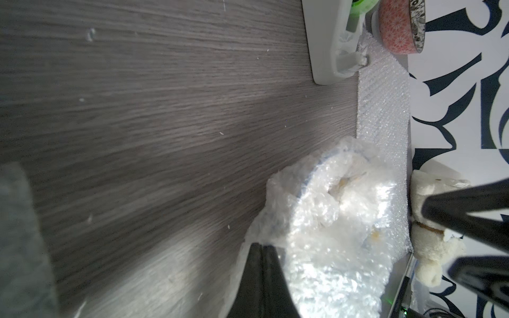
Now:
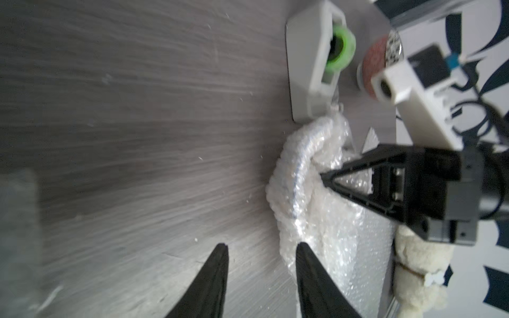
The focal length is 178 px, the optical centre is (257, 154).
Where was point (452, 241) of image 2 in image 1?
moved
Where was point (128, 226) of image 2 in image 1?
[152, 222]
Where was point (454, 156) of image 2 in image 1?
moved
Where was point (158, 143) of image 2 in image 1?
[171, 119]
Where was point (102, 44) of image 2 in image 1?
out of view
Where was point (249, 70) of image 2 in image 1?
[262, 20]
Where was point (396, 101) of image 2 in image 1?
moved
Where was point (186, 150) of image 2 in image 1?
[204, 125]
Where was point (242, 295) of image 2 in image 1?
hidden
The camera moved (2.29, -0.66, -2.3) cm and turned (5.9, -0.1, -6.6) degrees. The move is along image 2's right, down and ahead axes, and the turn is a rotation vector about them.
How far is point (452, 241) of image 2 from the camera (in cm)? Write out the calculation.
In image 1: it moved, so can't triangulate
Depth by eye ≈ 12.5 cm
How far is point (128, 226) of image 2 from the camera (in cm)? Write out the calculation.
In image 1: (152, 222)
Lens distortion: small
Without the rotation = (152, 222) rotated by (-5.9, 0.1, 6.6) degrees = (139, 230)
Disparity in x = 139 − 128 = 11 px
Pixels from centre = 139 − 257 = -118 px
Depth = (focal length × move right − pixels from centre × move ahead) / disparity = (178 × 2.29 − (-118) × (-2.3)) / 11 = (407.62 − 271.4) / 11 = 136.22 / 11 = 12.4 cm
